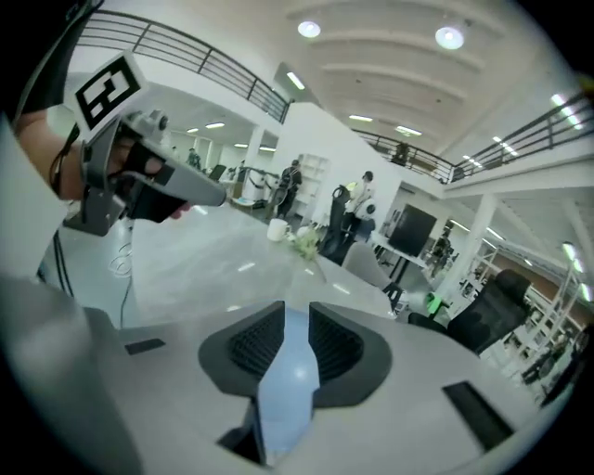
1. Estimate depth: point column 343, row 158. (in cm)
around 332.4 cm
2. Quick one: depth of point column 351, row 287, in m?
around 0.508 m
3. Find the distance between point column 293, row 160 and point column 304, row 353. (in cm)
around 424.0 cm
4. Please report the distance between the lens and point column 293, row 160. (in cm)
around 374.2 cm
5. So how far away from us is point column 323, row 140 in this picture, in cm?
around 343.4 cm
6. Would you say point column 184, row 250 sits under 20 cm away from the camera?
nope
